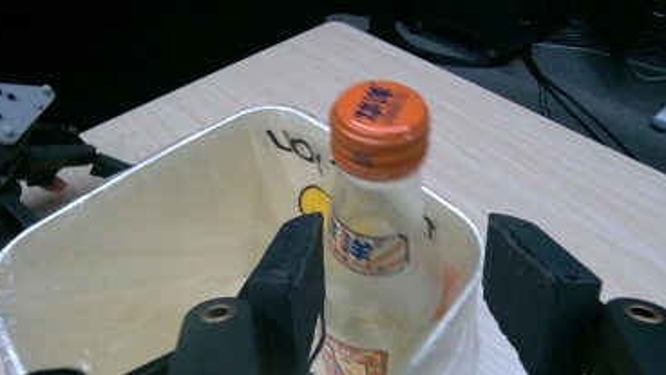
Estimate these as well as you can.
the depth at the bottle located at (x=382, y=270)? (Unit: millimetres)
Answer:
139 millimetres, roughly.
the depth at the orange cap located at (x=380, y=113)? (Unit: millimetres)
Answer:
114 millimetres, roughly.
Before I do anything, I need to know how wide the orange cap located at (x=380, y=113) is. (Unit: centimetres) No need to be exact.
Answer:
Approximately 3 centimetres.
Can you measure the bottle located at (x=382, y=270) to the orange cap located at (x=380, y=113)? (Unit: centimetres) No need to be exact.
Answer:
I get 5 centimetres.
